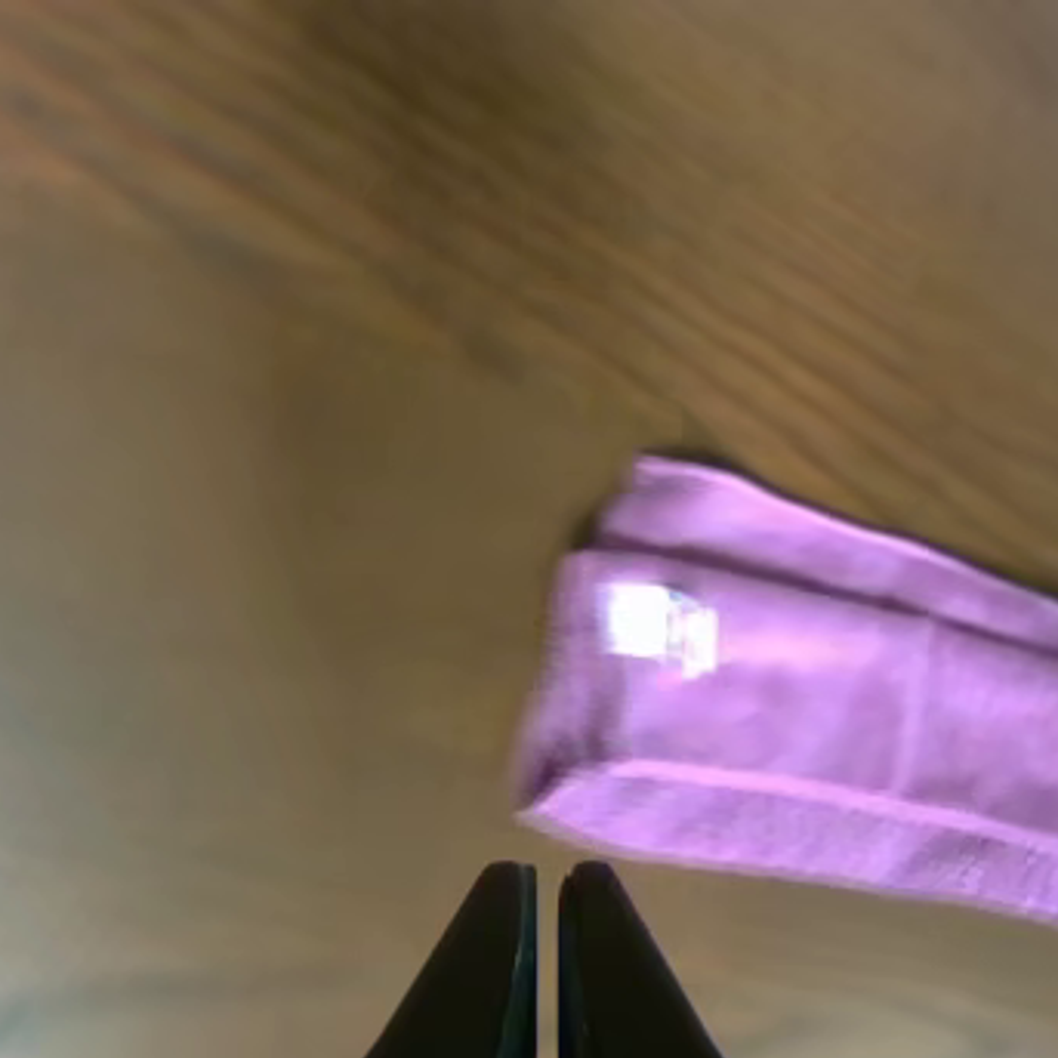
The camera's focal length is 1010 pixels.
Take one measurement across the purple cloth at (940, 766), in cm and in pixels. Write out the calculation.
Actual span ≈ 12.7 cm
Endpoints: (911, 895), (983, 576)
Span in the image = √((983 − 911)² + (895 − 576)²) = 327 px
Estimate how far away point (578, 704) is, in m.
0.315
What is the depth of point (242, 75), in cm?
26.2
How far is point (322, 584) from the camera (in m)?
0.278
